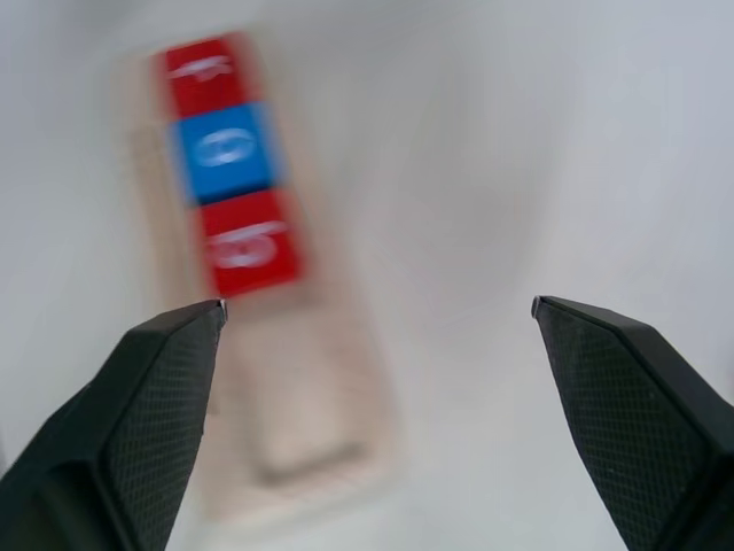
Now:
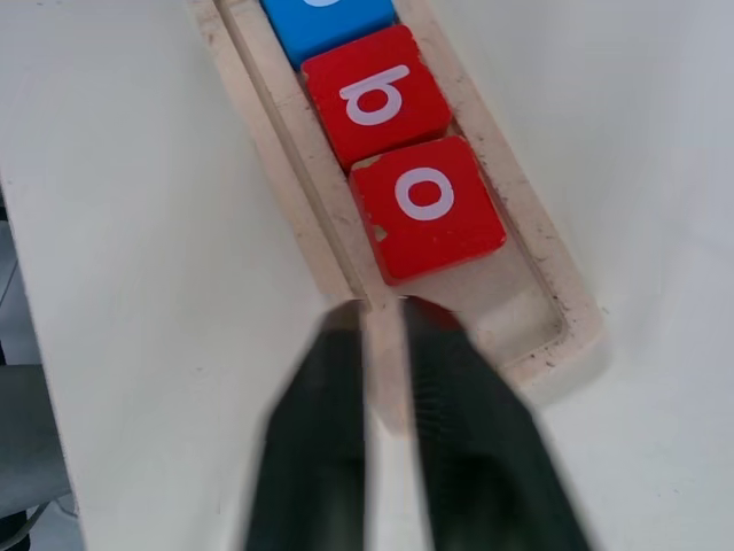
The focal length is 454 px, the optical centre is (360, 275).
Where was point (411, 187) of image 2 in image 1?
moved
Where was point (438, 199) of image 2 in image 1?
moved
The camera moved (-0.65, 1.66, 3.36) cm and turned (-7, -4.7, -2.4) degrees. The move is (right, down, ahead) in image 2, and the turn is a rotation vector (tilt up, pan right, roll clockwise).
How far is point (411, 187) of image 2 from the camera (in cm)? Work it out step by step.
Same point in image 1: it moved, so can't triangulate
Depth by eye: about 10.7 cm
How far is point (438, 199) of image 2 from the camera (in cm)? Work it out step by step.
Same point in image 1: it moved, so can't triangulate
Depth by eye: about 10.6 cm
